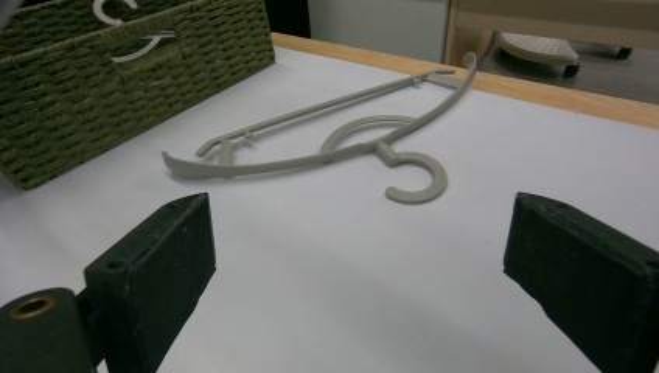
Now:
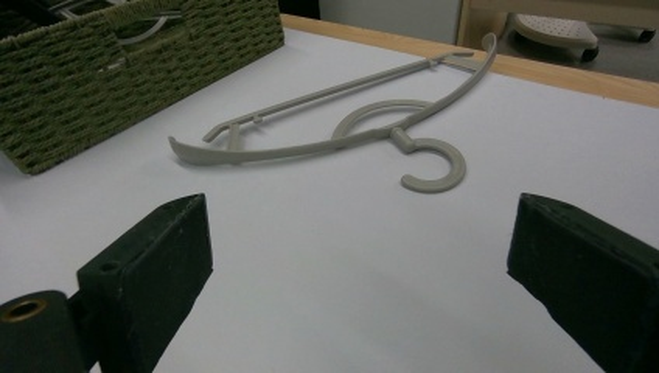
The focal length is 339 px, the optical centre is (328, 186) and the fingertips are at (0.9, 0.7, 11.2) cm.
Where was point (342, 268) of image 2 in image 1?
[331, 276]
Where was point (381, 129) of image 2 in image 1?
[367, 143]
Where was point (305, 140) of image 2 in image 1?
[294, 154]
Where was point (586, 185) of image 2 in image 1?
[560, 195]
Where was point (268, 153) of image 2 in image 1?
[258, 167]
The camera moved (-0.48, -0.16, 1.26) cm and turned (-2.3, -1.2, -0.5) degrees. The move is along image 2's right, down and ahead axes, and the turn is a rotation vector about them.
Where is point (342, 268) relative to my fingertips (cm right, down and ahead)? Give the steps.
In image 1: (331, 276)
Lens distortion: small
Corrected for the turn = (331, 276) rotated by (2.3, 1.2, 0.5) degrees = (337, 262)
Parallax in y = 262 − 268 = -6 px, too small to triangulate
Depth by eye ≈ 23.7 cm
Right of the camera = (x − centre x) × depth / focal length = (342 − 328) × 23.7 / 339 = 1.0 cm
Down from the camera = (y − centre y) × depth / focal length = (268 − 186) × 23.7 / 339 = 5.7 cm
Offset = (right, down, depth) − fingertips = (1.0, 5.7, 23.7) − (0.9, 0.7, 11.2) = (0.1, 5.0, 12.5) cm
Would the fingertips close on that exact spot? no
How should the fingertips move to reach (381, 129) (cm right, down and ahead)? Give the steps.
In image 1: (367, 143)
Lens distortion: small
Corrected for the turn = (367, 143) rotated by (2.3, 1.2, 0.5) degrees = (375, 129)
Parallax in x = 375 − 381 = -6 px, too small to triangulate
Depth by eye ≈ 32.9 cm
Right of the camera = (x − centre x) × depth / focal length = (381 − 328) × 32.9 / 339 = 5.1 cm
Down from the camera = (y − centre y) × depth / focal length = (129 − 186) × 32.9 / 339 = -5.5 cm
Offset = (right, down, depth) − fingertips = (5.1, -5.5, 32.9) − (0.9, 0.7, 11.2) = (4.2, -6.2, 21.7) cm
Would the fingertips close on that exact spot? no
